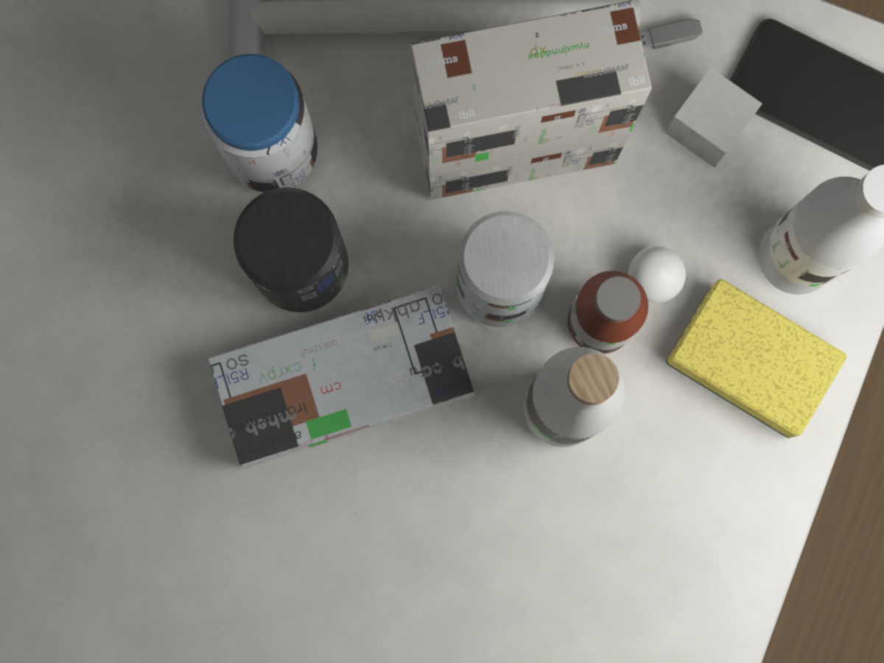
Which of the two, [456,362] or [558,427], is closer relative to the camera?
[558,427]

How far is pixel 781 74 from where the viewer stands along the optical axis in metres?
1.140

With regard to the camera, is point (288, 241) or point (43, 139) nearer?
point (288, 241)

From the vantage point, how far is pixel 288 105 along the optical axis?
1.004 m

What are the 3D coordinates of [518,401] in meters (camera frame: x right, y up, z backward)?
(0.058, -0.053, -1.116)

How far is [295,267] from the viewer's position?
1.018 metres

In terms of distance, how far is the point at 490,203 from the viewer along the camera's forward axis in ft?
3.726

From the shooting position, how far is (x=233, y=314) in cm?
112.5

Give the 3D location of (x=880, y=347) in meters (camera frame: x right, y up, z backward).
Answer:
(0.601, -0.022, -2.015)

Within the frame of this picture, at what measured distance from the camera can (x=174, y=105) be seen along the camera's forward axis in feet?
3.758

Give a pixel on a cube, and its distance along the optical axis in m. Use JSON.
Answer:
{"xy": [712, 117], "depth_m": 1.096}

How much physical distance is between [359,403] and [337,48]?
0.933 ft

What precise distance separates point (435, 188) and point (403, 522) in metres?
0.251

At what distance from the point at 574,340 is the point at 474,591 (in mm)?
203

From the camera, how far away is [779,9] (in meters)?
1.156

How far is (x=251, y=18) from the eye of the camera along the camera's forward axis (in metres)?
1.128

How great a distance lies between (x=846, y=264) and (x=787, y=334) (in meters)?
0.109

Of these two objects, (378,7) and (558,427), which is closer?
(558,427)

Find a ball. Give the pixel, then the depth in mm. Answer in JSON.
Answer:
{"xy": [658, 273], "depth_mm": 1085}
